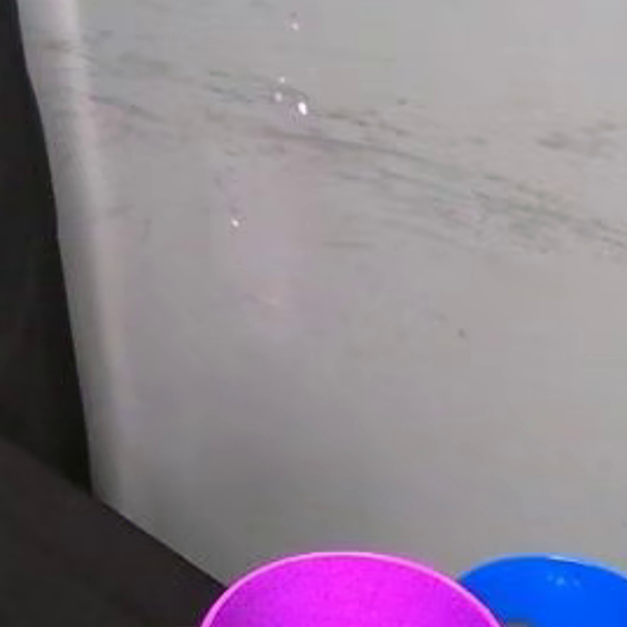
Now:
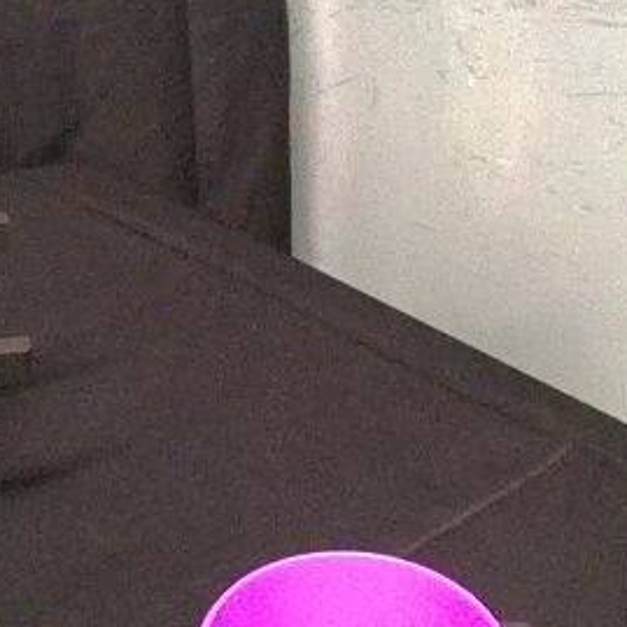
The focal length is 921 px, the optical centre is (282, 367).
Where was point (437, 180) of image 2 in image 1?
[213, 316]
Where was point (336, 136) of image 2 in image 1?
[114, 264]
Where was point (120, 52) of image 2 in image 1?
out of view
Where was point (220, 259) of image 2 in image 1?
out of view
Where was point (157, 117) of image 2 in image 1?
out of view
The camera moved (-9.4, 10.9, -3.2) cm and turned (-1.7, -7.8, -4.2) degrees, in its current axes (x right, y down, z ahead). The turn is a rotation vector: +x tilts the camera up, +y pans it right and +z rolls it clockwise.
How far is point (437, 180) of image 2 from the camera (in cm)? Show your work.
Match in image 1: (213, 316)
Lens distortion: small
Without the rotation = (213, 316) rotated by (1.7, 7.8, 4.2) degrees = (343, 288)
Disparity in y = 288 - 180 = 108 px
Pixels from centre = 288 - 367 = -79 px
Depth = (focal length * move down - pixels from centre * move ahead) / disparity = (921 * 10.9 - (-79) * (-3.2)) / 108 = (10038.9 - 252.8) / 108 = 9786.1 / 108 = 90.6 cm
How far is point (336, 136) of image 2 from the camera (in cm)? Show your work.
Match in image 1: (114, 264)
Lens distortion: small
Without the rotation = (114, 264) rotated by (1.7, 7.8, 4.2) degrees = (250, 231)
Disparity in y = 231 - 136 = 95 px
Pixels from centre = 231 - 367 = -136 px
Depth = (focal length * move down - pixels from centre * move ahead) / disparity = (921 * 10.9 - (-136) * (-3.2)) / 95 = (10038.9 - 435.2) / 95 = 9603.7 / 95 = 101.1 cm
